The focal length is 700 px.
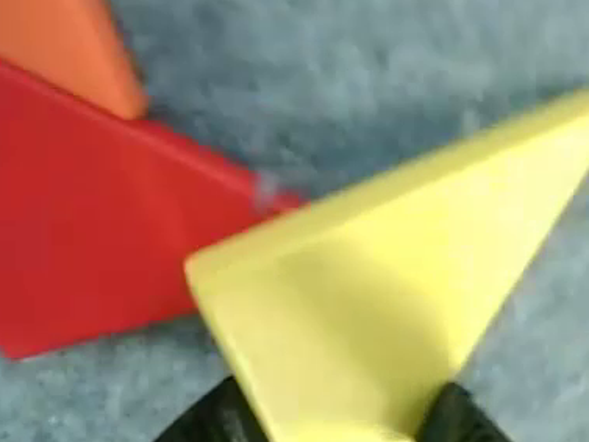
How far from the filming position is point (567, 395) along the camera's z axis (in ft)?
0.41

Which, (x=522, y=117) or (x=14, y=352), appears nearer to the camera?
(x=522, y=117)

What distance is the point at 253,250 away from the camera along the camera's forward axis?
10.1 centimetres

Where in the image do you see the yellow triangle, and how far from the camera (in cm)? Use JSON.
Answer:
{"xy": [396, 288], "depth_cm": 10.5}

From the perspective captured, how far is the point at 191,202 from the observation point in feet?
0.37

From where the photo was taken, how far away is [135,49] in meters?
0.12

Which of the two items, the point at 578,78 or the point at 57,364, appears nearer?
the point at 578,78

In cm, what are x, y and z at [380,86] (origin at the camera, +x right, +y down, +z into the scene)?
(1.4, -2.1, 11.2)

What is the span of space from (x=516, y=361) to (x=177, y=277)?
0.06 m

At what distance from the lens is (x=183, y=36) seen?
0.373 ft

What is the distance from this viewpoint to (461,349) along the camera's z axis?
118 millimetres

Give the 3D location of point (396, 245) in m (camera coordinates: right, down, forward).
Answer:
(0.015, 0.004, 0.102)

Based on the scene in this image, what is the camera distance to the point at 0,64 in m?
0.11

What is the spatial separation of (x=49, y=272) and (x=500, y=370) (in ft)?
0.27

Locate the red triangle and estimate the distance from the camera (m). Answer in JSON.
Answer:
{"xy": [53, 224], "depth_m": 0.118}

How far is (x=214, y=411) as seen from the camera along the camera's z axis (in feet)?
0.36

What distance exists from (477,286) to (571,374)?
0.03 m

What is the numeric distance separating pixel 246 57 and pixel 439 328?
0.05 metres
